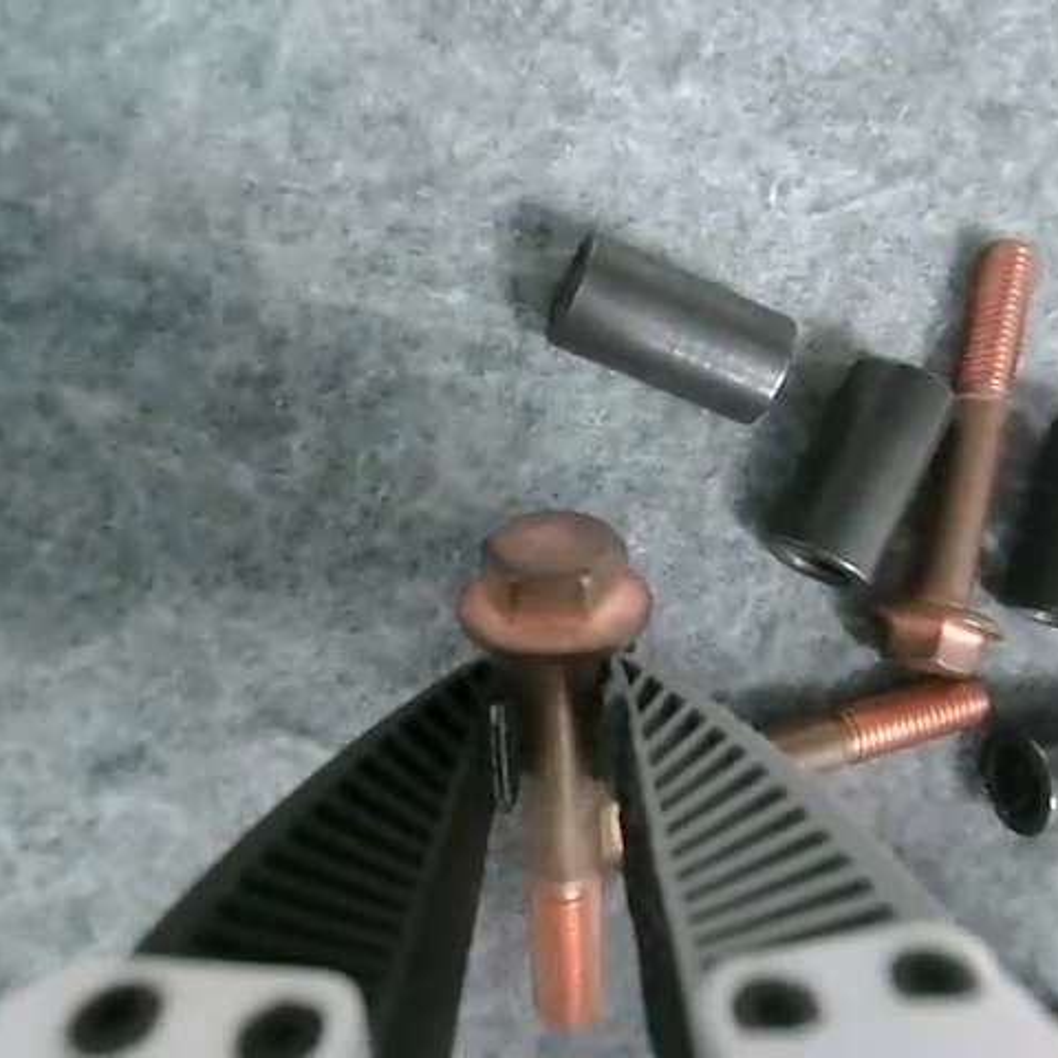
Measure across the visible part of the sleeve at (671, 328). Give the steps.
Actual span: about 1.8 cm
Edges: (648, 385), (695, 273)
Span in the image = sqrt((695 - 648)^2 + (385 - 273)^2) = 121 px
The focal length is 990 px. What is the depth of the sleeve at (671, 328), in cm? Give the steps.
Distance from the camera = focal length * actual span / span in the image = 990 * 1.8 / 121 = 14.7 cm
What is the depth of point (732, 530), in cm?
16.2
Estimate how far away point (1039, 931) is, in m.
0.171
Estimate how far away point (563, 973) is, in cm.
13.0
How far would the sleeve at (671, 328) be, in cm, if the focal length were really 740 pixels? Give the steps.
Distance from the camera = focal length * actual span / span in the image = 740 * 1.8 / 121 = 11.0 cm
